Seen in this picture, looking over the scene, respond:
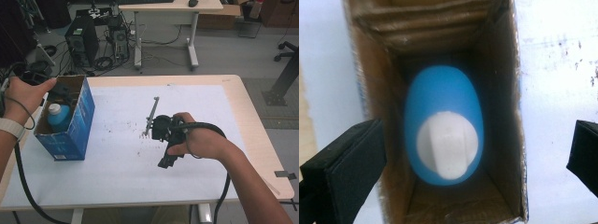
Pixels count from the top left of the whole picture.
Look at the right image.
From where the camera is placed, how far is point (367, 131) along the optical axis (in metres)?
0.084

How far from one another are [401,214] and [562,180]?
0.266 meters

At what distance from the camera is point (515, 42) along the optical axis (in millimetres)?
133

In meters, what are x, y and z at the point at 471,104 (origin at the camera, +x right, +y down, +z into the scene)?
(0.014, -0.005, 0.131)

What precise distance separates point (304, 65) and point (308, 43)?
31 mm

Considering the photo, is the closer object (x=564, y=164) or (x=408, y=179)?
(x=408, y=179)

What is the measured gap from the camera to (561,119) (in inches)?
12.36

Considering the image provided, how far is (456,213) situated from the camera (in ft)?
0.572

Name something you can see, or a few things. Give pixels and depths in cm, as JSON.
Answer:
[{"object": "white cap", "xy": [447, 147], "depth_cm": 10.8}, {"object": "blue carton", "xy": [502, 94], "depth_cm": 15.6}, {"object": "blue bottle", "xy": [442, 100], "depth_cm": 12.3}]

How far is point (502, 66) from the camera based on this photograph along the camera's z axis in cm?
15.1

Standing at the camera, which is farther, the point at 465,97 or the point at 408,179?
the point at 408,179

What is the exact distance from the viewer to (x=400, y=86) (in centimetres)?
23.1

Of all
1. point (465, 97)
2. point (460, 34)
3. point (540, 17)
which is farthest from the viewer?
point (540, 17)

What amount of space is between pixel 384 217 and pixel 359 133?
8.7cm

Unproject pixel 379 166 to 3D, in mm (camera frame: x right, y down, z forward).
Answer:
(-30, 24, 92)

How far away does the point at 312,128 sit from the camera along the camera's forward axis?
1.006ft

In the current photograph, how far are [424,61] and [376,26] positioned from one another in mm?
136

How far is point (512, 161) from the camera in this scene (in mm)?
151
